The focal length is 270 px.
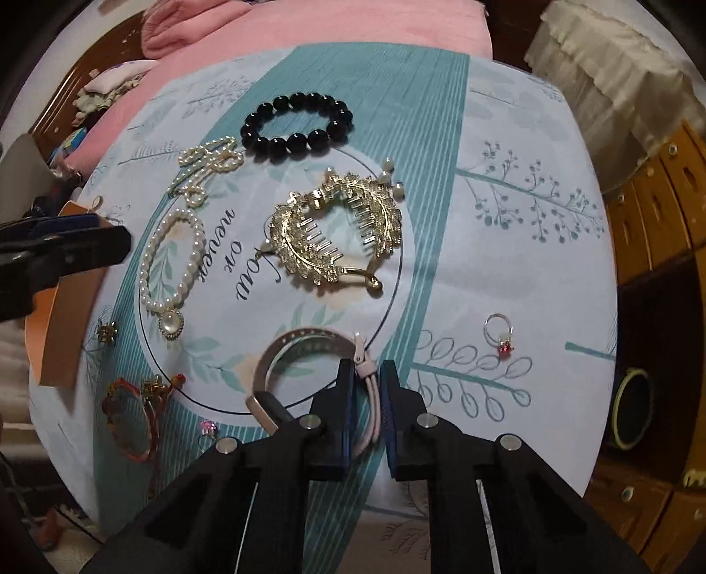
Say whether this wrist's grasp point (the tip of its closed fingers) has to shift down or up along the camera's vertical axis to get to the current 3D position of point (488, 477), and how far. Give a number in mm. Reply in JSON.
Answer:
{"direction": "down", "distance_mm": 16}

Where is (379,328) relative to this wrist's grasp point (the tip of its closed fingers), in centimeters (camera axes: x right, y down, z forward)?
(0.7, -2.4, 0.8)

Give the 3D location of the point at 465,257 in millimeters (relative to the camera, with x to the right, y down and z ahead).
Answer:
(57, -26, 144)

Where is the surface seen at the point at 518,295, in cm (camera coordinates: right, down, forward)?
(8.7, -0.5, 13.6)

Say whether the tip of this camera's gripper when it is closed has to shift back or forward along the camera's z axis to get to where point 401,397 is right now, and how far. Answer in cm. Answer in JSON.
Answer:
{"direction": "back", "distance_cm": 3.3}

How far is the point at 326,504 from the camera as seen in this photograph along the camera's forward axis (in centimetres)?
11.4

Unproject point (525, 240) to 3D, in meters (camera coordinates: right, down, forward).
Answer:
(0.101, -0.040, 0.145)

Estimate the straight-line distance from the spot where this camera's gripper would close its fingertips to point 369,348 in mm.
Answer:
15

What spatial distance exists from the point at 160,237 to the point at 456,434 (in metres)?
0.23

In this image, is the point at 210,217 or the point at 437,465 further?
the point at 210,217

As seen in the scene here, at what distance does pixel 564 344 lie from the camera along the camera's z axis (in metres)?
0.13

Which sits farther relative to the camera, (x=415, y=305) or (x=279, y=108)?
(x=279, y=108)

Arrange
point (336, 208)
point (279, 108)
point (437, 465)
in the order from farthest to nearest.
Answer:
point (279, 108)
point (336, 208)
point (437, 465)

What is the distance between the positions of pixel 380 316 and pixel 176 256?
151 millimetres

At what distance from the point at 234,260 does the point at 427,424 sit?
142mm

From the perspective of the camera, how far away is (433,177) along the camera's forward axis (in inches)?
6.28

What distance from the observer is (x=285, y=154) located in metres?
0.17

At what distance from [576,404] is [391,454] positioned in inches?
4.99

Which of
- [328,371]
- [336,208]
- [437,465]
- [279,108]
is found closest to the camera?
[437,465]

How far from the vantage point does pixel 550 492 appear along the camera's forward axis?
1.78 inches

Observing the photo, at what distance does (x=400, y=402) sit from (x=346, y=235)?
0.323 ft

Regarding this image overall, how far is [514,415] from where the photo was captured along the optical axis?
0.12 meters

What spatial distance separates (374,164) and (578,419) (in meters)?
0.21

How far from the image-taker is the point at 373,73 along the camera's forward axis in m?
0.20

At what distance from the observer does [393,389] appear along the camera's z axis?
101 millimetres

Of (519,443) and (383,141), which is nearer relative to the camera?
(519,443)

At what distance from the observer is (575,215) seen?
0.484ft
